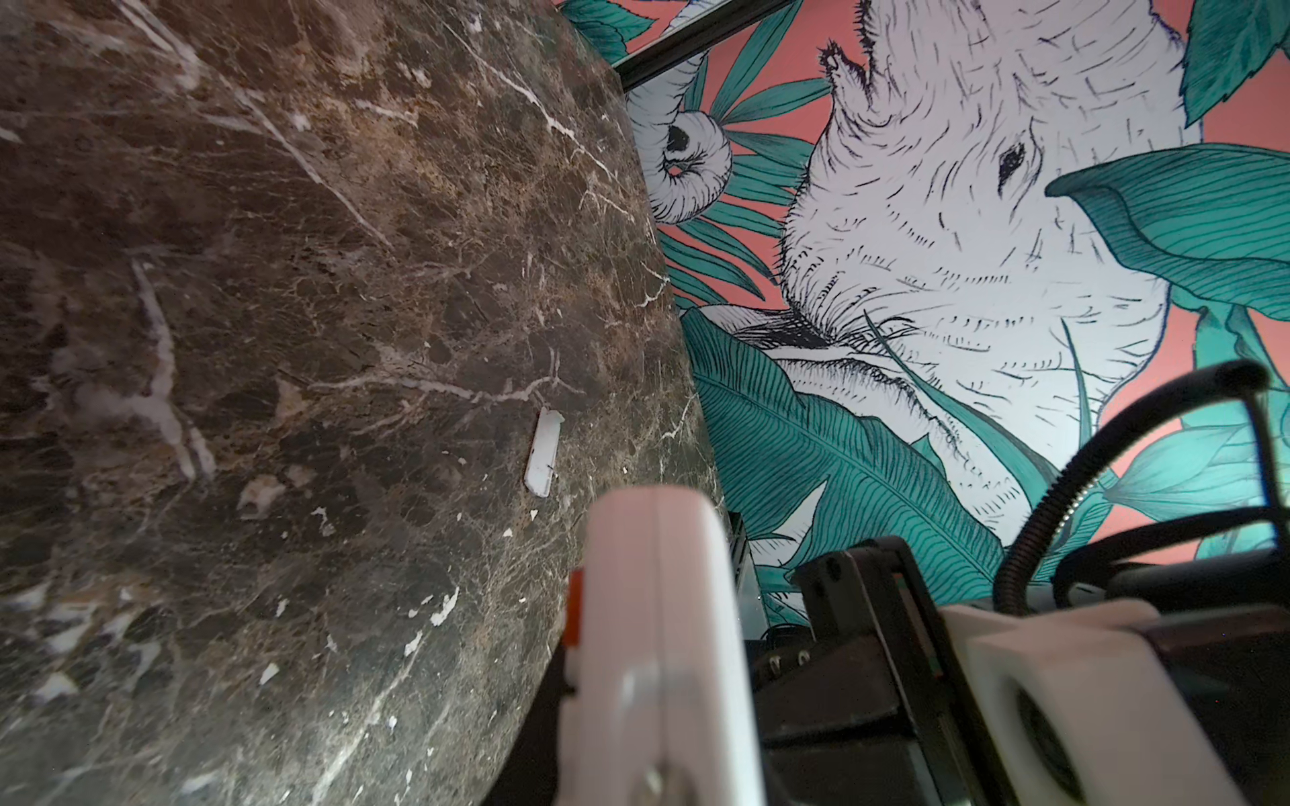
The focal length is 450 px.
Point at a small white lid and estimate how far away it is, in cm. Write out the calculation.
Pixel: (543, 452)
Edges: (534, 495), (555, 411)
Apparent span = sqrt((555 - 534)**2 + (495 - 411)**2) = 87 px
Actual span ~ 6.4 cm
Distance = focal length * actual span / apparent span = 450 * 6.4 / 87 = 33.1 cm
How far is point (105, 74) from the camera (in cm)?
15.3
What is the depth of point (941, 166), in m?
0.628
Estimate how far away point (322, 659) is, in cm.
17.8
